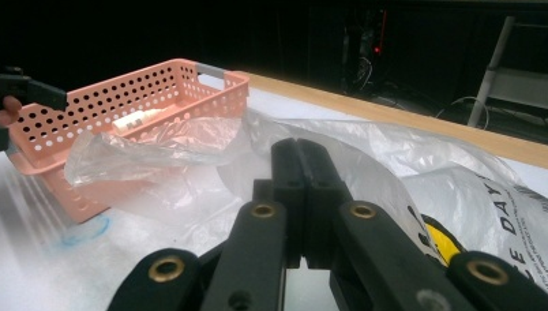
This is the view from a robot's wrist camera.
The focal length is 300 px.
far object the spot at (220, 51) vs the spot at (453, 51)	the spot at (453, 51)
far object the spot at (190, 52) vs the spot at (460, 59)	the spot at (460, 59)
far object the spot at (7, 224) vs the spot at (33, 126)	the spot at (33, 126)
depth of the spot at (126, 104)	20 inches
d(the spot at (126, 104), the spot at (190, 52))	27 inches
the spot at (33, 126) to the spot at (7, 224) straight line	6 inches
line length the spot at (460, 59) to the spot at (453, 51)	2 inches
